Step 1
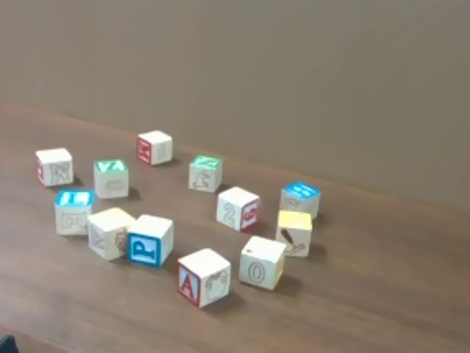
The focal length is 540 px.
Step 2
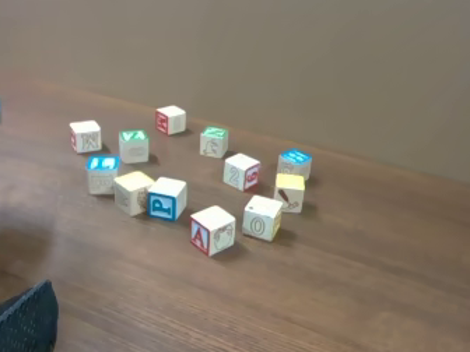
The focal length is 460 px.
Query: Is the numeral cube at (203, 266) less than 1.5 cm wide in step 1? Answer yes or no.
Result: No
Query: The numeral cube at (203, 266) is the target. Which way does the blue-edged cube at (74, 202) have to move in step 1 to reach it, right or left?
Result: Right
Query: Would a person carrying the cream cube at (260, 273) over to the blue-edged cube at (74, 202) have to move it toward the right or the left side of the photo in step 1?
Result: Left
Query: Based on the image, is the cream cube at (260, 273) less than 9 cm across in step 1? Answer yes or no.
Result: Yes
